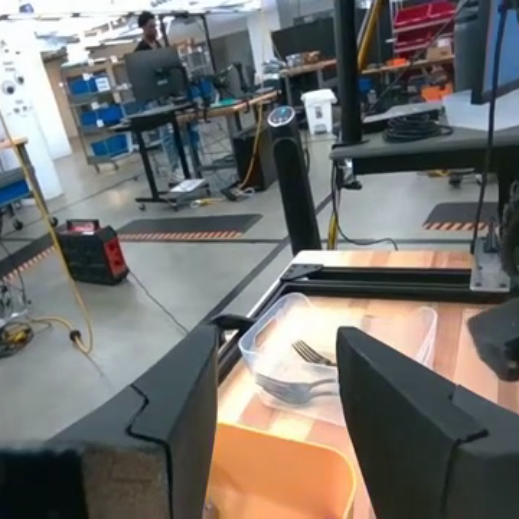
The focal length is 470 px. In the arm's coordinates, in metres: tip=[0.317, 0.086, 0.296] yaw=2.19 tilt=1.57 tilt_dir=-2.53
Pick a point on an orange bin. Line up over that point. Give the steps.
Orange bin: at (281, 477)
Where the gripper would land: below the picture
Gap right in the picture ~ -0.019 m
Gap up in the picture ~ 0.218 m
Picture right, in the arm's axes = (cos(yaw), sin(yaw)) = (cos(2.19), sin(2.19)) = (-0.580, 0.814)
Picture up, in the arm's axes = (-sin(yaw), cos(yaw)) = (-0.814, -0.580)
Move = gap right * picture right + gap up * picture up = -0.019 * (-0.580, 0.814) + 0.218 * (-0.814, -0.580) = (-0.166, -0.142) m
Target = tip + move = (0.317, 0.086) + (-0.166, -0.142) = (0.151, -0.056) m
Length of the move = sqrt((-0.166)**2 + (-0.142)**2) = 0.218 m
Lined up to begin with (within 0.02 m)? 0.218 >= 0.02, so no
